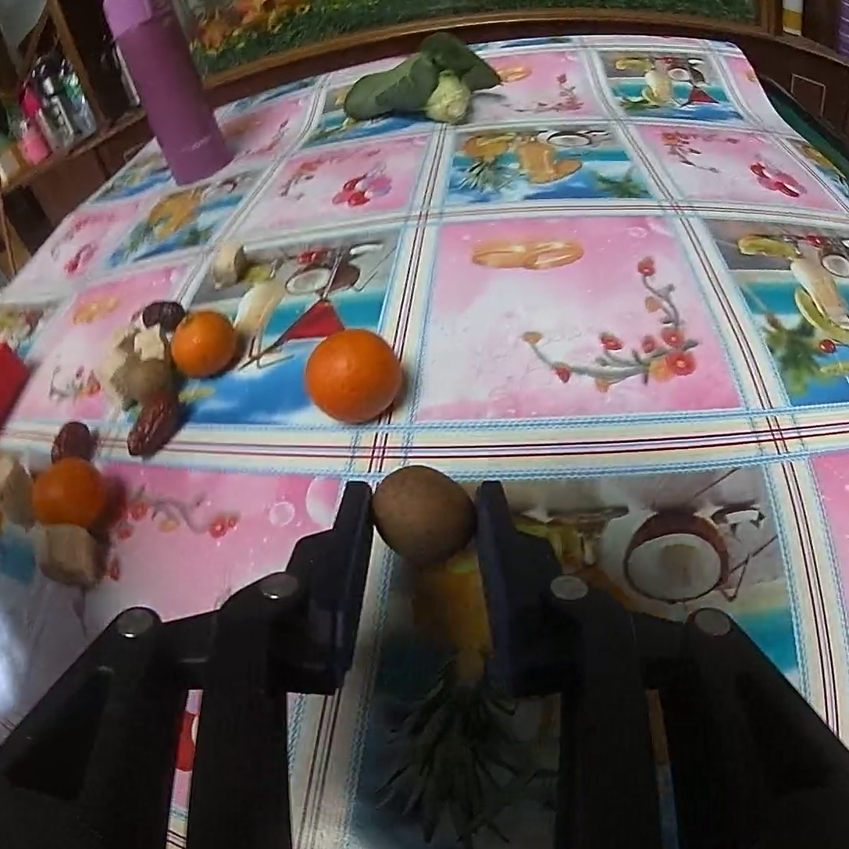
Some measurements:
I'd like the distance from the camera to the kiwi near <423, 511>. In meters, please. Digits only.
0.109
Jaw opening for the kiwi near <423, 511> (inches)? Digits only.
1.0
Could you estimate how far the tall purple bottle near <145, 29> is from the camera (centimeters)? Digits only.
28.5
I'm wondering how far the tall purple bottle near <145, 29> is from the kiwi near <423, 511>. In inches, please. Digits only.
17.6
